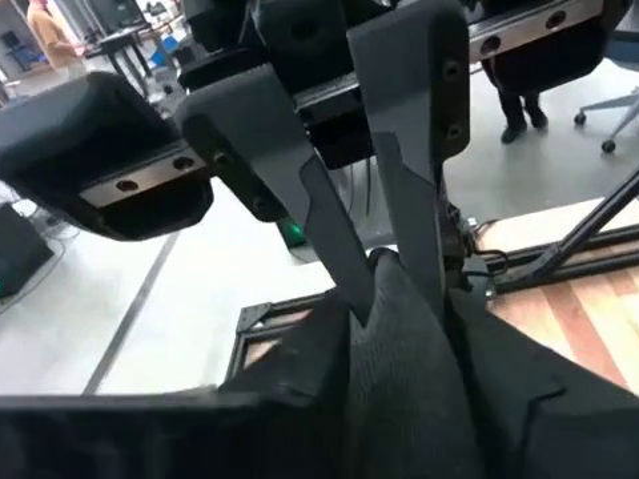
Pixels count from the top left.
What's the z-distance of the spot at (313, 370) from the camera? 66 millimetres
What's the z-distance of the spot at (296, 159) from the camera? 110 millimetres
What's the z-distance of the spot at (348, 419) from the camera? 81 millimetres
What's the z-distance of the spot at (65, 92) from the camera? 121 millimetres
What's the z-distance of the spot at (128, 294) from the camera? 2630 millimetres
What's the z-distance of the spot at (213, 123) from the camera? 114 millimetres
